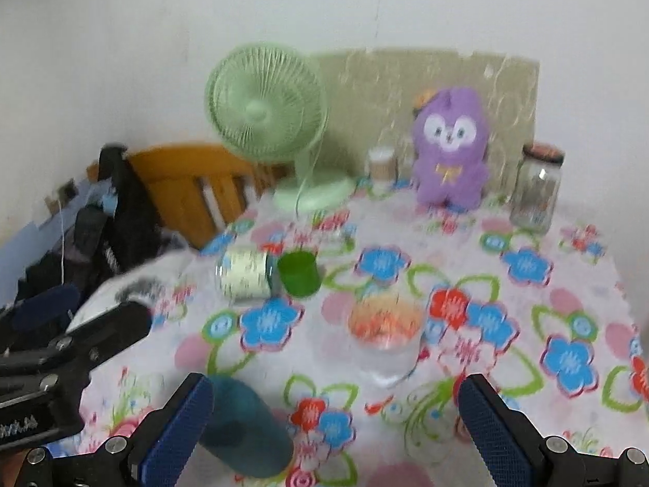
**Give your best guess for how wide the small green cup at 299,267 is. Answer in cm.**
4.8 centimeters

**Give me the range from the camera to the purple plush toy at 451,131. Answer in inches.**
18.5 inches

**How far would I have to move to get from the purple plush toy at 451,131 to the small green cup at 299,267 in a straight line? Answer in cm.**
34.4 centimeters

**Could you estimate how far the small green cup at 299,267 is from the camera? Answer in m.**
0.429 meters

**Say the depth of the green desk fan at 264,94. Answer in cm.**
41.2 centimeters

